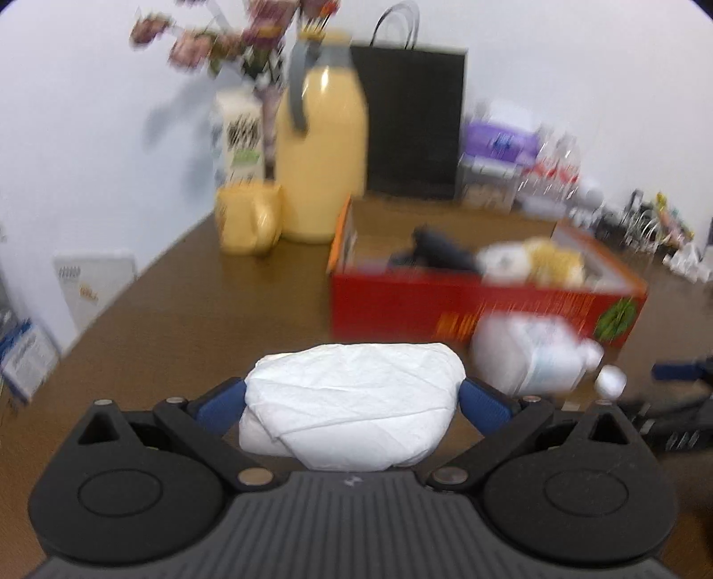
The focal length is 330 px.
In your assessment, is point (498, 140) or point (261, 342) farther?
point (498, 140)

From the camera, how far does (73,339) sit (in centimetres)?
97.9

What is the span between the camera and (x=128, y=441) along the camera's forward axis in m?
0.06

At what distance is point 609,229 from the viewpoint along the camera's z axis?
625 mm

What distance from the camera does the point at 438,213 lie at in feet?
1.46

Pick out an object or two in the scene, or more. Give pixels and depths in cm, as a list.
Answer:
- red cardboard box [486,307]: 25.7 cm

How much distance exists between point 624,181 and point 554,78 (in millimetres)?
337

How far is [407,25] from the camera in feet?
1.66

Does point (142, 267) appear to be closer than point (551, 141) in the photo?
No

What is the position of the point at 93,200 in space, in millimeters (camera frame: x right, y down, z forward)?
(-747, -280, 707)

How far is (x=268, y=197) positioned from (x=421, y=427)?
38.4 centimetres

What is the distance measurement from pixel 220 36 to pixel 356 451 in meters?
0.66

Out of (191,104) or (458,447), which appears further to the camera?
(191,104)

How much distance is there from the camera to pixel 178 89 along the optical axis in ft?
1.89

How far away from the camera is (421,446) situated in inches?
4.56

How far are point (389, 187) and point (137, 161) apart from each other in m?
0.63

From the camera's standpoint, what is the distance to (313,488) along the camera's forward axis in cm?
5.6

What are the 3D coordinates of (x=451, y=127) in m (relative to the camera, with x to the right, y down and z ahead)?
(0.172, -0.301, 0.517)
